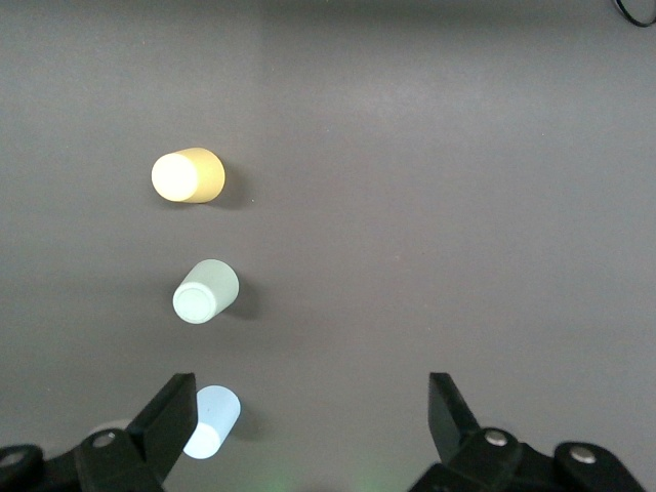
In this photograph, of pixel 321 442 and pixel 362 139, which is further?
pixel 321 442

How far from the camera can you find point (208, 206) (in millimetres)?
563

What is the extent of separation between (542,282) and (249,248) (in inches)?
17.21

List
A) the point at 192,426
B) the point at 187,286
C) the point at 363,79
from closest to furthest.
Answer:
the point at 192,426 → the point at 187,286 → the point at 363,79

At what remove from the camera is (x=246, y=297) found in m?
0.592

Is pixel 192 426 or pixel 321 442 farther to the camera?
pixel 321 442

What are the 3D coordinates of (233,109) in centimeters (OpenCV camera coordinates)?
(-13.2, -18.7, 53.5)

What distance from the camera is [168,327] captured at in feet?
1.973

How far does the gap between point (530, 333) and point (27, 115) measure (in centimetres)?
78.8

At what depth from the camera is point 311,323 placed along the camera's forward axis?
1.971 feet

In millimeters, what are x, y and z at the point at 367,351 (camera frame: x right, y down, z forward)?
(57, 159, 611)

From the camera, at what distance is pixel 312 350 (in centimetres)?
61.0

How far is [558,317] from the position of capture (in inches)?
23.65

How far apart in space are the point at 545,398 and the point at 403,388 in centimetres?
23.0

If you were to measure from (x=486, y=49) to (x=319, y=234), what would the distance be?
0.333m

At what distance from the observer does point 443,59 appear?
0.522 m

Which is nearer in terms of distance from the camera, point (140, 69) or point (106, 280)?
point (140, 69)

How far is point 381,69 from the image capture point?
52.5cm

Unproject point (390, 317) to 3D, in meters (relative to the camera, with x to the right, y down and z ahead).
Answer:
(0.089, 0.105, 0.599)

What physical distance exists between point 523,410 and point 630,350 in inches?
7.47

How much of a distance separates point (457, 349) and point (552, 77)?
1.336 ft

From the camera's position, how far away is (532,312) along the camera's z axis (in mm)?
599

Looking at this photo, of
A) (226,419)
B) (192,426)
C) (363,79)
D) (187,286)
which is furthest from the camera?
(226,419)
